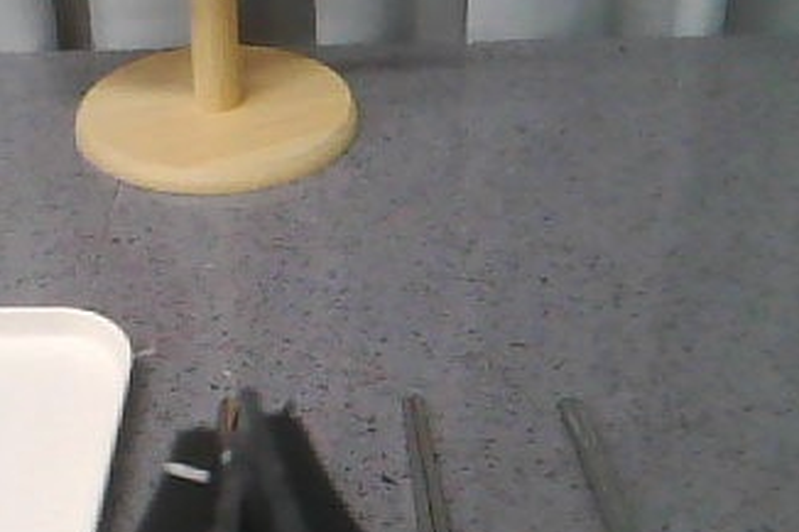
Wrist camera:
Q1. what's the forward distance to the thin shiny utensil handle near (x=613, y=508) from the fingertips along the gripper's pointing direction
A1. ~238 millimetres

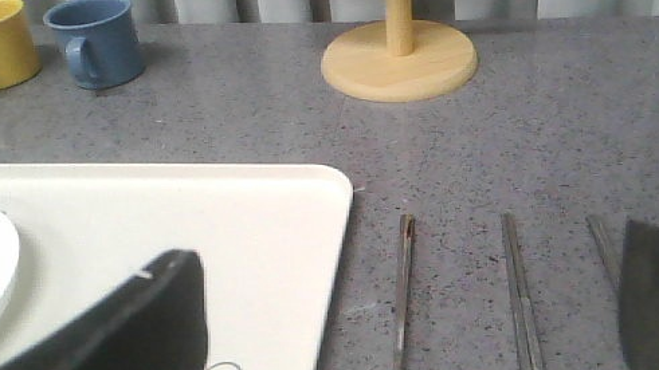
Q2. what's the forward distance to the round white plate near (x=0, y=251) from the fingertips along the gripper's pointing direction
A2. ~264 millimetres

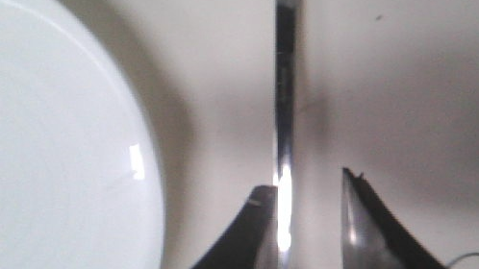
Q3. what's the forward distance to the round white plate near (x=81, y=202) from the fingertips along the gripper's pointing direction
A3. ~60 millimetres

